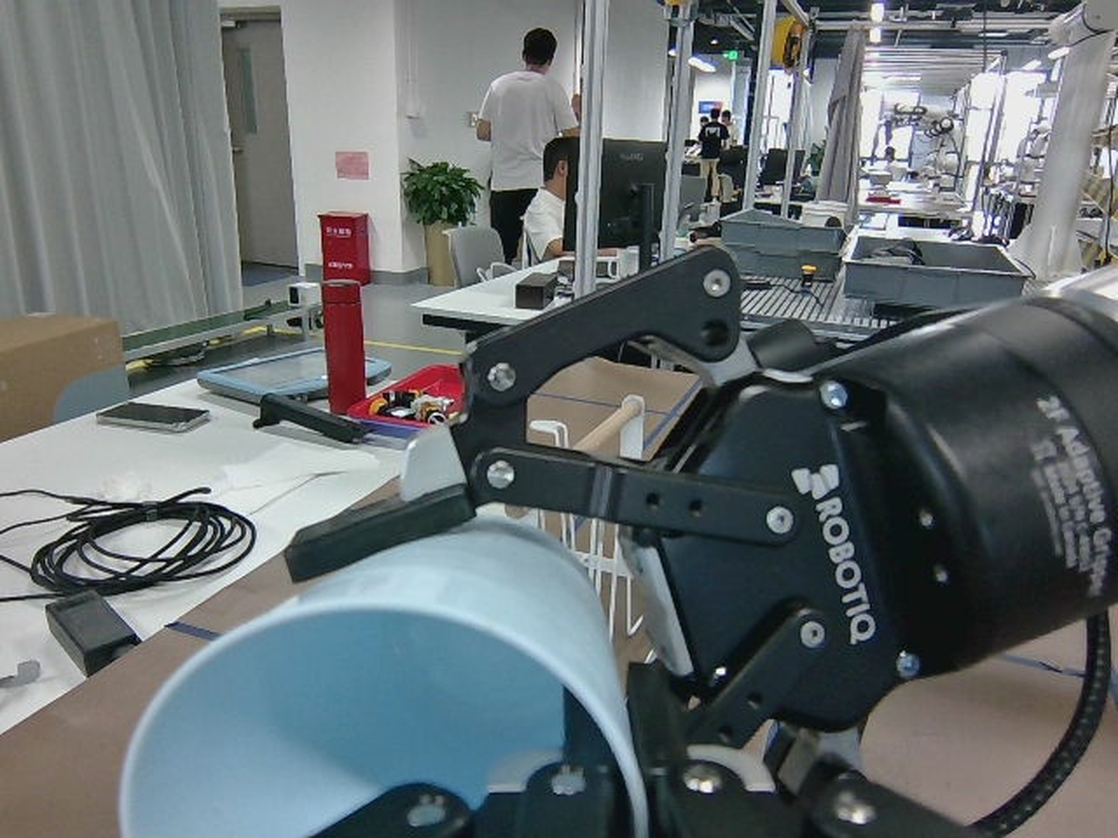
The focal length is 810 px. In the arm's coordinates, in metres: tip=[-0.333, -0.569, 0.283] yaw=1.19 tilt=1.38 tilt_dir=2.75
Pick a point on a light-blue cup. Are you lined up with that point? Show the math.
Light-blue cup: at (421, 667)
Spot straight below the gripper: below the image
Gap right in the image ≈ -0.045 m
Gap up in the image ≈ 0.029 m
Image right, in the arm's axes = (cos(yaw), sin(yaw)) = (cos(1.19), sin(1.19)) = (0.372, 0.928)
Image up, in the arm's axes = (-sin(yaw), cos(yaw)) = (-0.928, 0.372)
Move = gap right × image right + gap up × image up = -0.045 × (0.372, 0.928) + 0.029 × (-0.928, 0.372) = (-0.044, -0.031) m
New position = tip + move = (-0.333, -0.569) + (-0.044, -0.031) = (-0.377, -0.600) m
Length of the move = √((-0.044)² + (-0.031)²) = 0.054 m
Lined up (within 0.02 m)? 0.054 ≥ 0.02, so no
